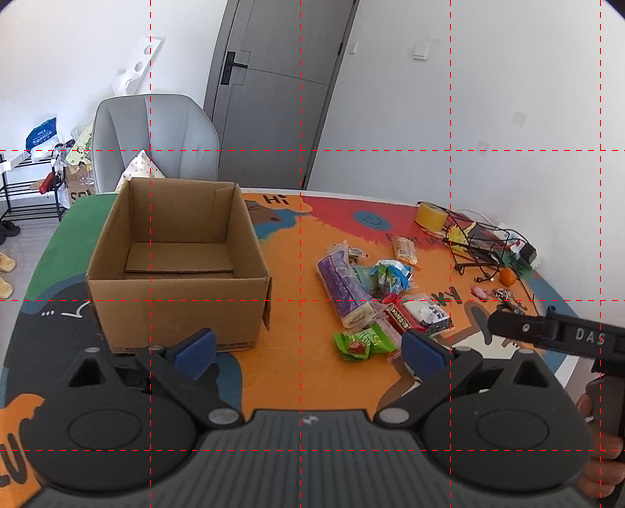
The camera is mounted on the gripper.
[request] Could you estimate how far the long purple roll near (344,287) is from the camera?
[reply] 14.3 inches.
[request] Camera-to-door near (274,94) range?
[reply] 68.9 inches.
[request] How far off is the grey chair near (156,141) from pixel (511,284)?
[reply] 43.8 inches.
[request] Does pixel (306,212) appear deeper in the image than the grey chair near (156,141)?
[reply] No.
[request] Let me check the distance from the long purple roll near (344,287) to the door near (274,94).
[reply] 72.5 inches.
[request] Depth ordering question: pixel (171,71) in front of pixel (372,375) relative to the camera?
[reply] No.
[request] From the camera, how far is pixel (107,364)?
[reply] 2.8 inches.
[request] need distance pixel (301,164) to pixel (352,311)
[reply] 78.9 inches.
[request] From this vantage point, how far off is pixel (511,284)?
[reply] 22.0 inches.
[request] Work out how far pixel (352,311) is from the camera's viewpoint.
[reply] 13.5 inches.
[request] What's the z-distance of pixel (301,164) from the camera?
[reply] 85.4 inches.
